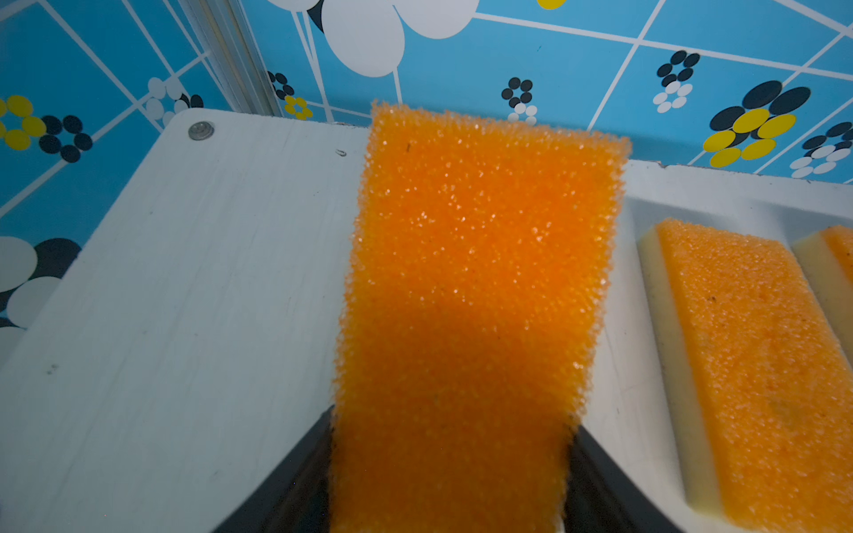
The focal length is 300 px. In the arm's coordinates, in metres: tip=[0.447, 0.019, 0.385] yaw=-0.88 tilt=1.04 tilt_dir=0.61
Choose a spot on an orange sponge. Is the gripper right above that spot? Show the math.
Orange sponge: at (480, 258)
Going straight down, the gripper lands at: (434, 425)
Error right in the picture: about 0.003 m
Error up in the picture: about 0.027 m
Picture right, in the arm's axes = (cos(yaw), sin(yaw)) = (cos(-0.88), sin(-0.88)) = (0.637, -0.771)
Picture up, in the arm's axes = (-sin(yaw), cos(yaw)) = (0.771, 0.637)
Move = error right * picture right + error up * picture up = 0.003 * (0.637, -0.771) + 0.027 * (0.771, 0.637) = (0.023, 0.015) m
Goal = tip + move = (0.447, 0.019) + (0.023, 0.015) = (0.470, 0.034) m
Distance to move = sqrt(0.023^2 + 0.015^2) = 0.027 m
Lined up (within 0.02 m)? 0.027 >= 0.02, so no
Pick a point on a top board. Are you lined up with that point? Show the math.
Top board: at (185, 276)
Going straight down, the gripper lands at: (434, 425)
Error right in the picture: about -0.110 m
Error up in the picture: about 0.053 m
Picture right, in the arm's axes = (cos(yaw), sin(yaw)) = (cos(-0.88), sin(-0.88)) = (0.637, -0.771)
Picture up, in the arm's axes = (-sin(yaw), cos(yaw)) = (0.771, 0.637)
Move = error right * picture right + error up * picture up = -0.110 * (0.637, -0.771) + 0.053 * (0.771, 0.637) = (-0.029, 0.119) m
Goal = tip + move = (0.447, 0.019) + (-0.029, 0.119) = (0.418, 0.138) m
Distance to move = sqrt((-0.029)^2 + 0.119^2) = 0.122 m
Lined up (within 0.02 m)? 0.122 >= 0.02, so no
